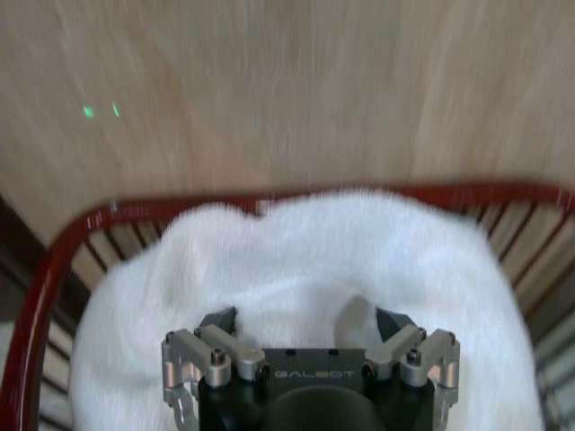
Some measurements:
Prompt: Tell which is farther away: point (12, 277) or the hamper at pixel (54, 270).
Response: point (12, 277)

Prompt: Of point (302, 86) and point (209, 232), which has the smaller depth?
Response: point (302, 86)

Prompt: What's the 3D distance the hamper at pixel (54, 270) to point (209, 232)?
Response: 12.5 centimeters

